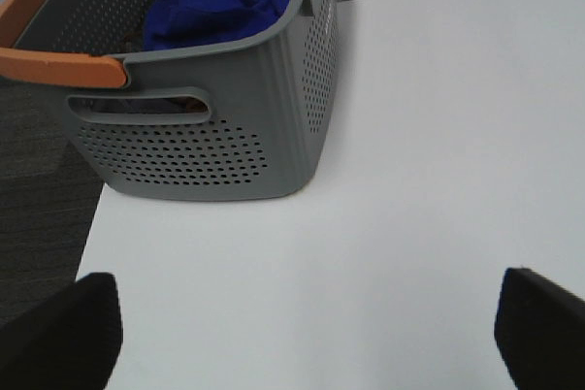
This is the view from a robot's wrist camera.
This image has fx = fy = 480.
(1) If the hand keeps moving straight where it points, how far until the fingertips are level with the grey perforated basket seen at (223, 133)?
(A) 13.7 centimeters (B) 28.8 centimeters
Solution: B
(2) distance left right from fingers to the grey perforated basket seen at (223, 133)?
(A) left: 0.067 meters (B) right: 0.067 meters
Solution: A
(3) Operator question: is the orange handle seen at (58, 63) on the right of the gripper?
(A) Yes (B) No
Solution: B
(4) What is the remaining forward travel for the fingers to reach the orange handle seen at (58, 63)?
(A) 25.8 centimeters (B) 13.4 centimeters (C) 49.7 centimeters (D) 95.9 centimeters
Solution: A
